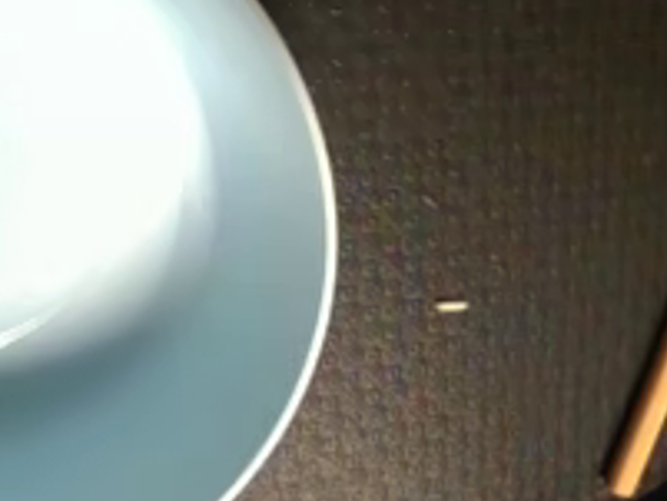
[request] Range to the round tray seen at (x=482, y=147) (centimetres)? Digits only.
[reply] 21.8
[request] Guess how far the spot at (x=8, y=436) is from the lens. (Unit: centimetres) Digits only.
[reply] 20.1
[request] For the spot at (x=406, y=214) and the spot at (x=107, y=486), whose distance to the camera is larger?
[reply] spot at (x=406, y=214)
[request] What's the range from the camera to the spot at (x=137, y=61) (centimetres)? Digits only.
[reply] 19.2
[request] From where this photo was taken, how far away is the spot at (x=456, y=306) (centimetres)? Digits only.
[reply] 22.5
